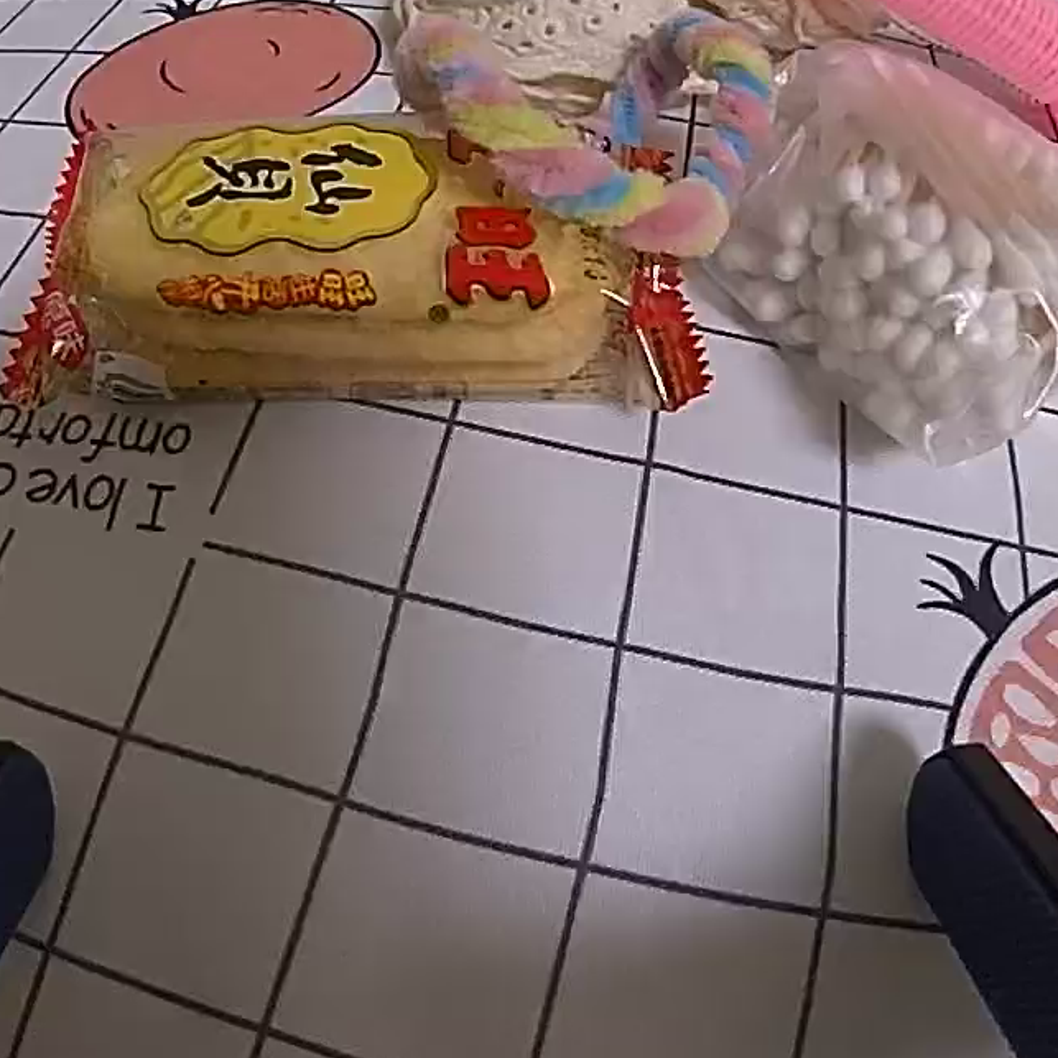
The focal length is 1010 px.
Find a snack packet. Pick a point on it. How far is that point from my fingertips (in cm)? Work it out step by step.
Where the fingertips would meet: at (472, 729), depth ~ 13.1 cm
Snack packet: at (245, 257), depth ~ 13.3 cm
Ahead = object depth - fingertip depth = 13.3 - 13.1 = 0.2 cm
Right of the fingertips ~ -3.1 cm
Down from the fingertips ~ -6.3 cm
Distance = sqrt(ahead**2 + right**2 + down**2) = sqrt(0.2**2 + (-3.1)**2 + (-6.3)**2) = 7.0 cm
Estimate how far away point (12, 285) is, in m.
0.17
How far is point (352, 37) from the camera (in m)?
0.21
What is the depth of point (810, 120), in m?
0.14
